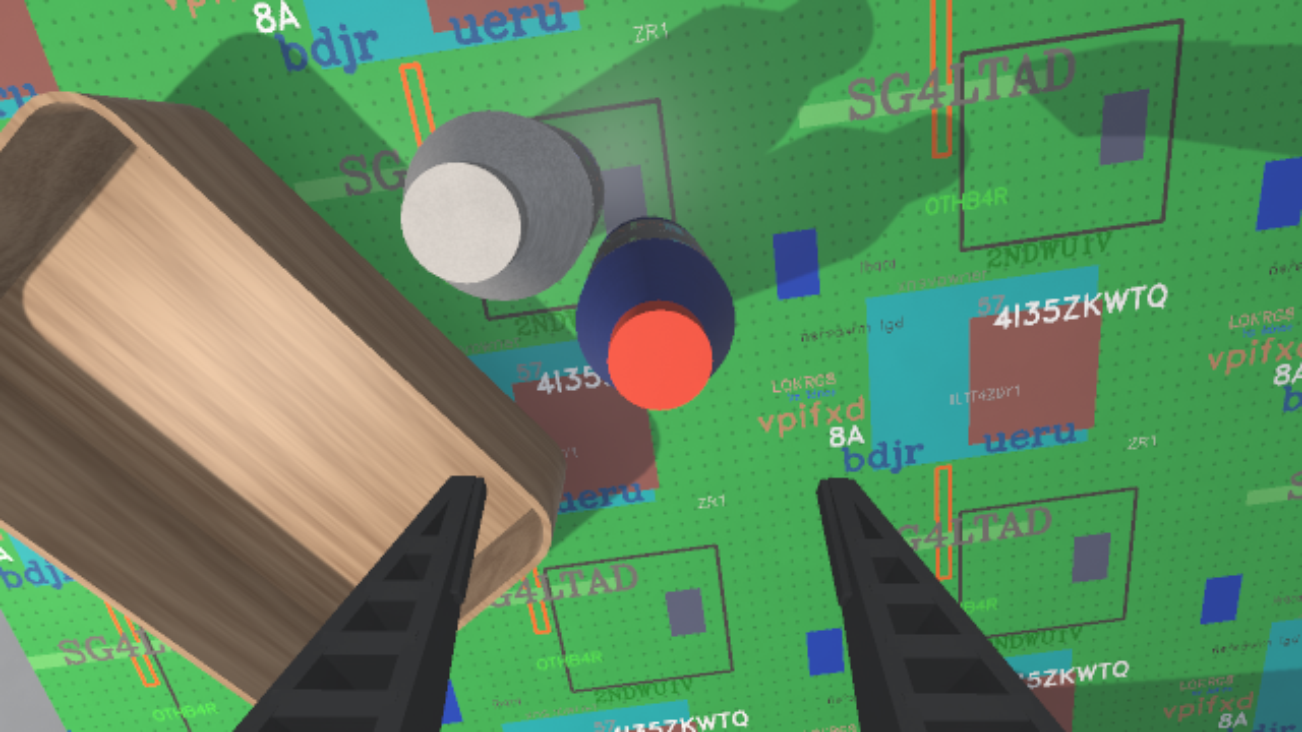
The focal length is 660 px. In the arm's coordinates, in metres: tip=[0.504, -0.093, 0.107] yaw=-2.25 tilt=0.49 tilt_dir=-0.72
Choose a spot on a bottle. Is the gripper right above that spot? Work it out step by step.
Bottle: at (658, 330)
Spot straight below the gripper: (645, 364)
Gap right in the image ≈ 0.004 m
Gap up in the image ≈ 0.010 m
Image right, in the arm's axes = (cos(yaw), sin(yaw)) = (cos(-2.25), sin(-2.25)) = (-0.628, -0.778)
Image up, in the arm's axes = (-sin(yaw), cos(yaw)) = (0.778, -0.628)
Move = gap right × image right + gap up × image up = 0.004 × (-0.628, -0.778) + 0.010 × (0.778, -0.628) = (0.005, -0.009) m
Goal = tip + move = (0.504, -0.093) + (0.005, -0.009) = (0.509, -0.102) m
Distance to move = √(0.005² + (-0.009)²) = 0.010 m
Lined up (within 0.02 m)? 0.010 < 0.02, so yes
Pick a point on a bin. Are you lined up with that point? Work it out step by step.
Bin: at (226, 391)
Spot straight below the gripper: (645, 364)
Gap right in the image ≈ -0.210 m
Gap up in the image ≈ -0.060 m
Image right, in the arm's axes = (cos(yaw), sin(yaw)) = (cos(-2.25), sin(-2.25)) = (-0.628, -0.778)
Image up, in the arm's axes = (-sin(yaw), cos(yaw)) = (0.778, -0.628)
Move = gap right × image right + gap up × image up = -0.210 × (-0.628, -0.778) + (-0.060) × (0.778, -0.628) = (0.085, 0.201) m
Goal = tip + move = (0.504, -0.093) + (0.085, 0.201) = (0.589, 0.108) m
Distance to move = √(0.085² + 0.201²) = 0.218 m
Lined up (within 0.02 m)? 0.218 ≥ 0.02, so no
